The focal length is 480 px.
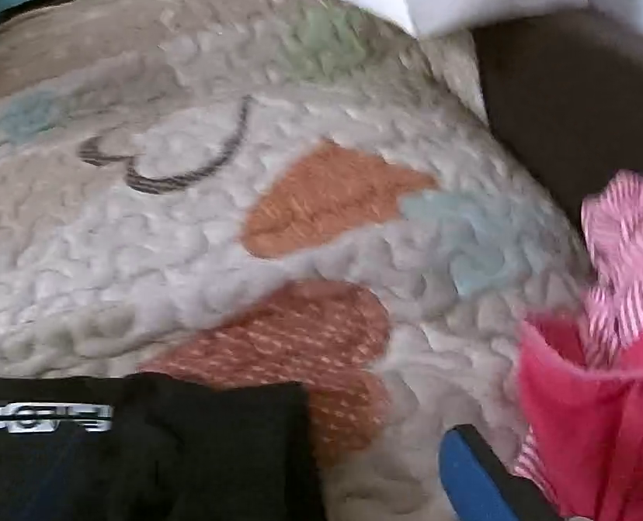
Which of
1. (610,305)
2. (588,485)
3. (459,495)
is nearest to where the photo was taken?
(459,495)

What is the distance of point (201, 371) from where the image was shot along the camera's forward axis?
18.3 cm

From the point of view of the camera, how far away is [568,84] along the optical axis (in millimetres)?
264

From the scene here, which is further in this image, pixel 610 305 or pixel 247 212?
pixel 247 212

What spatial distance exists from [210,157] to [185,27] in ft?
0.505

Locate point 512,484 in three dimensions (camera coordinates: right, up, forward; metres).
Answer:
(0.040, -0.044, 0.083)

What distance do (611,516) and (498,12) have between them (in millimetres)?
293

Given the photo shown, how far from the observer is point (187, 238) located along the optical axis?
0.232m

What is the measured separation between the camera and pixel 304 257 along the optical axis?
205 mm

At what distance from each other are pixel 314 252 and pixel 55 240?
0.483 feet

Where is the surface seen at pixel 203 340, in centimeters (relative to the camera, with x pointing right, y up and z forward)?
(-4.8, -3.3, 18.9)

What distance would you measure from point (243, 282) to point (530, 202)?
6.78 inches

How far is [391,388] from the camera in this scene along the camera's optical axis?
0.591ft

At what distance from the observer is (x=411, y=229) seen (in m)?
0.220

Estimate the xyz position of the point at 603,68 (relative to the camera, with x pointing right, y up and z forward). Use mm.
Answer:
(174, 118, 236)

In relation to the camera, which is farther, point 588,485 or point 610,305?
point 610,305

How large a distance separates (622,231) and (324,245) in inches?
5.17

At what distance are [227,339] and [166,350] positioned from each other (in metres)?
0.026

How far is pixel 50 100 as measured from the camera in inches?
12.84

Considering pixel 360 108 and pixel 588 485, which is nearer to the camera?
pixel 588 485

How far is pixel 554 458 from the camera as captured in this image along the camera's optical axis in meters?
0.146

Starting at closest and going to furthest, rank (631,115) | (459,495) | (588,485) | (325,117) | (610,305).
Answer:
(459,495), (588,485), (610,305), (631,115), (325,117)

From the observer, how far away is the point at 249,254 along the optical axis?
22.3 cm
